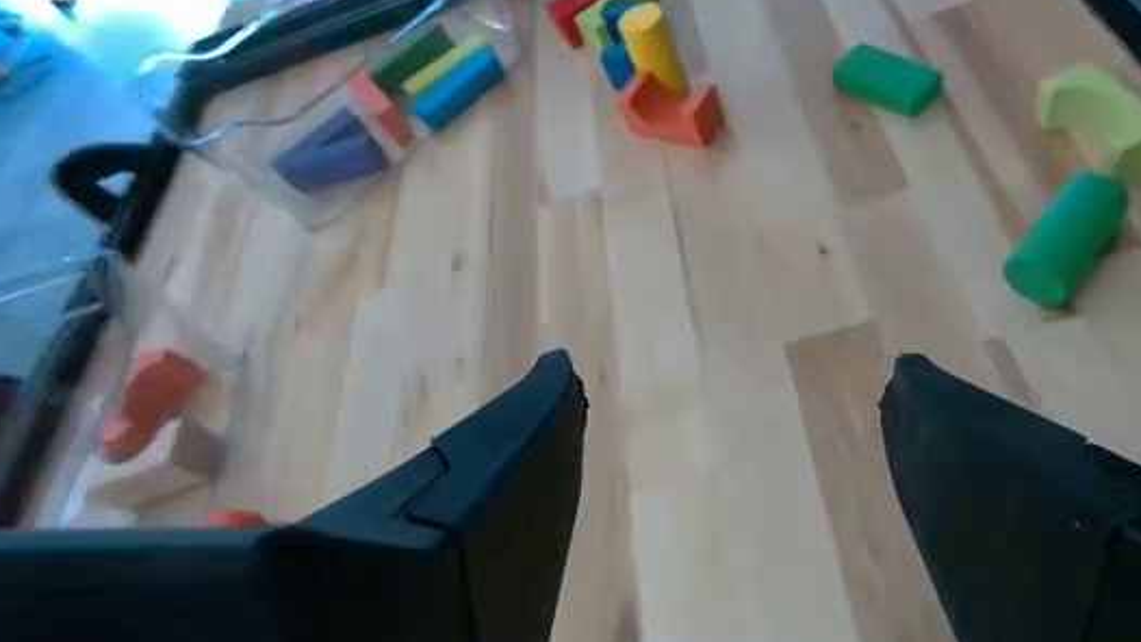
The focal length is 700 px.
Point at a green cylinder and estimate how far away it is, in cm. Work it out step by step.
Location: (1046, 270)
Endpoints: (1027, 296), (1111, 178)
Apparent span = √((1111 − 1027)² + (296 − 178)²) = 145 px
Real span ≈ 6.6 cm
Distance = focal length × real span / apparent span = 700 × 6.6 / 145 = 31.9 cm
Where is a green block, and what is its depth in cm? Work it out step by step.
Location: (879, 76)
Endpoints: (838, 62), (936, 98)
Apparent span = √((936 − 838)² + (98 − 62)²) = 104 px
Real span ≈ 6.4 cm
Distance = focal length × real span / apparent span = 700 × 6.4 / 104 = 43.1 cm
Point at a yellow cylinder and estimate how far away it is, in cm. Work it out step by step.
Location: (647, 37)
Endpoints: (636, 5), (664, 85)
Apparent span = √((664 − 636)² + (85 − 5)²) = 85 px
Real span ≈ 5.4 cm
Distance = focal length × real span / apparent span = 700 × 5.4 / 85 = 44.5 cm
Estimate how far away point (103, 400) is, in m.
0.48
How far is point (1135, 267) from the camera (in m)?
0.32
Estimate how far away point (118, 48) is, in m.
3.09
